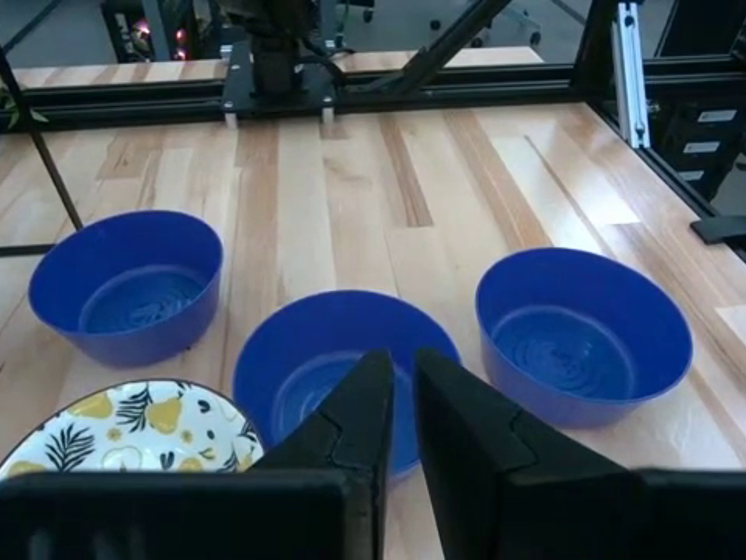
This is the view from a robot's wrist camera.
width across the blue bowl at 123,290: 11.9 cm
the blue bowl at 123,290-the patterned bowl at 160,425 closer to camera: The patterned bowl
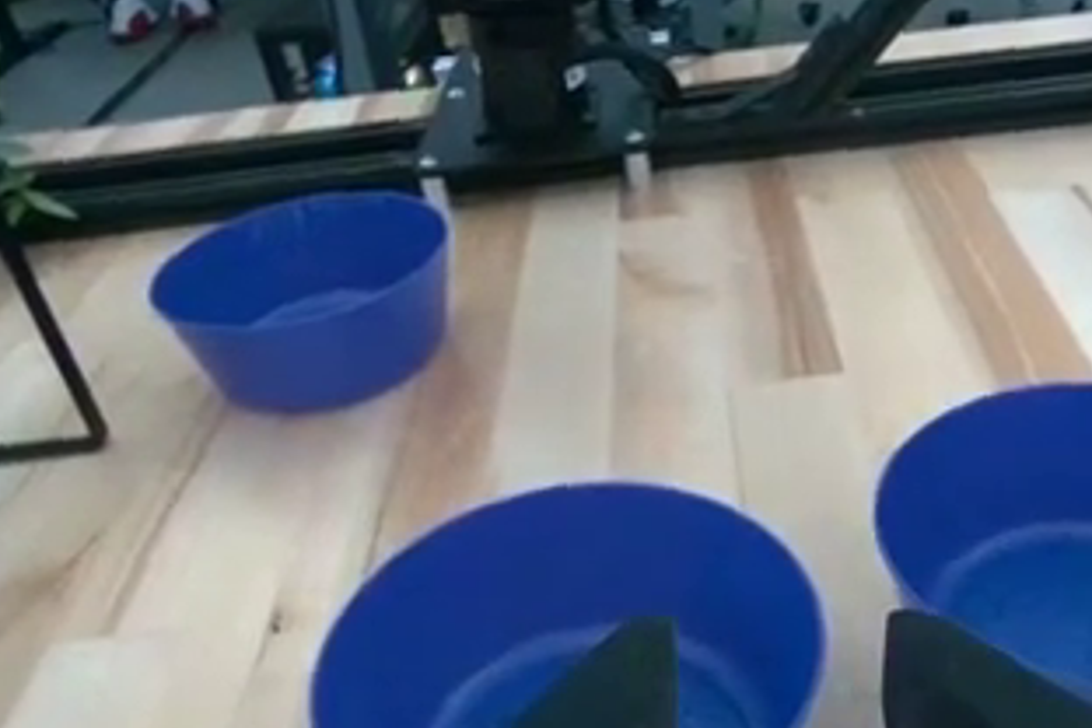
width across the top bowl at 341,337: 11.5 cm
